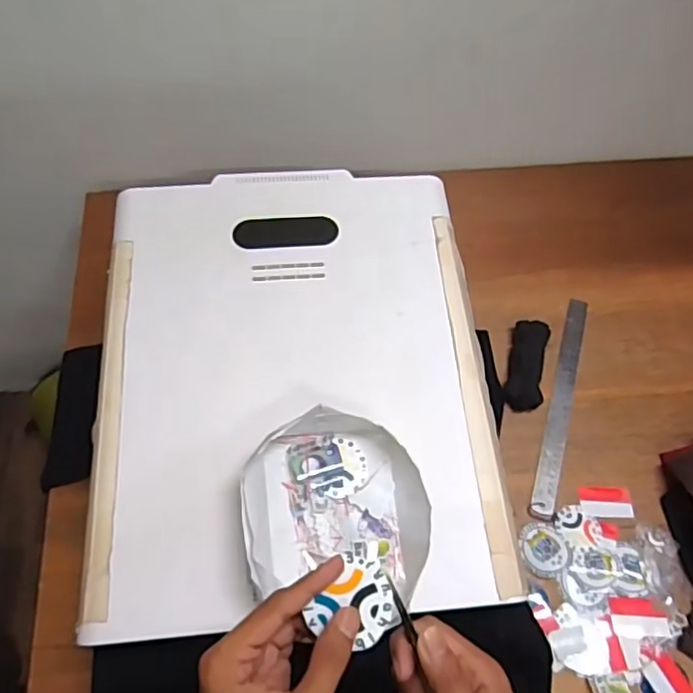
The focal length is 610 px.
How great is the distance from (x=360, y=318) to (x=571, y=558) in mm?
379

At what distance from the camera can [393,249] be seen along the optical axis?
710mm

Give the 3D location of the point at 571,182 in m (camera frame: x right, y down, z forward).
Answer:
(0.364, -0.265, 0.989)

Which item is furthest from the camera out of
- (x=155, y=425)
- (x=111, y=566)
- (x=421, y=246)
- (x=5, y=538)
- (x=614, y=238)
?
(x=5, y=538)

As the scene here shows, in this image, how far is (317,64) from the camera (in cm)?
85.8

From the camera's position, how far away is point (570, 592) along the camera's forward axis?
711 mm

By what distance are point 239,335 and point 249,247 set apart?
0.374ft

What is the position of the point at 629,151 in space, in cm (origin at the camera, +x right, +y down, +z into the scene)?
(54.7, -37.6, 117.9)

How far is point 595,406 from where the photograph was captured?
0.836 m

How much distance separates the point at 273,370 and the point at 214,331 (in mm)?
83

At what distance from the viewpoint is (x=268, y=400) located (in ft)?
2.088

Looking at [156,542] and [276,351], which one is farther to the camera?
[276,351]

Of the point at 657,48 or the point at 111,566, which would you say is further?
the point at 657,48

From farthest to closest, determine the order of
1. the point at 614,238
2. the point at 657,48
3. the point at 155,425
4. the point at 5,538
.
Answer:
1. the point at 5,538
2. the point at 657,48
3. the point at 614,238
4. the point at 155,425

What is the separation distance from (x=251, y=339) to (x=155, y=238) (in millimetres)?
176

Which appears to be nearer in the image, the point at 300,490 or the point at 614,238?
the point at 300,490

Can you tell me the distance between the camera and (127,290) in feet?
2.236

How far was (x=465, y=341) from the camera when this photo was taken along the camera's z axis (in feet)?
2.188

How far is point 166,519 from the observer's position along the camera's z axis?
580mm

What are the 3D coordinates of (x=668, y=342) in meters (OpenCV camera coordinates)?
(0.465, -0.006, 0.882)

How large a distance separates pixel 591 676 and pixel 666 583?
143mm

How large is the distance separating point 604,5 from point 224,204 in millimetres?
785

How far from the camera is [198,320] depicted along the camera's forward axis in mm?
677
